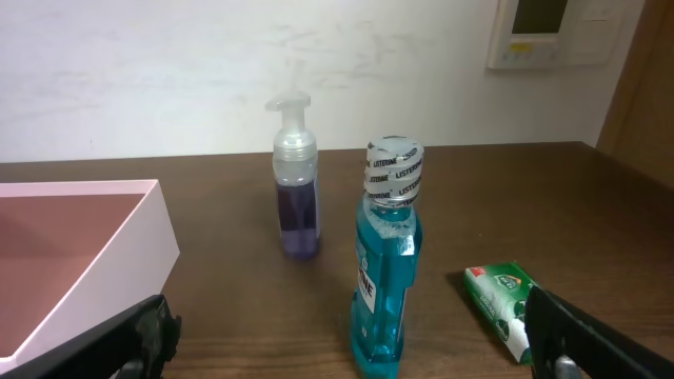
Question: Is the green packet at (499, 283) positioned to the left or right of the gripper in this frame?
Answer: right

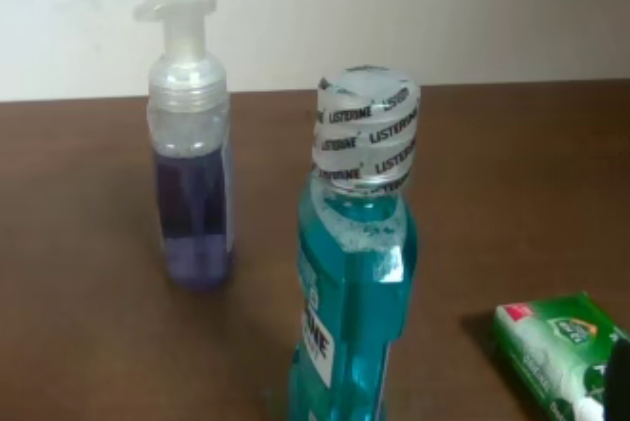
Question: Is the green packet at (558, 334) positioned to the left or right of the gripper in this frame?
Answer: right

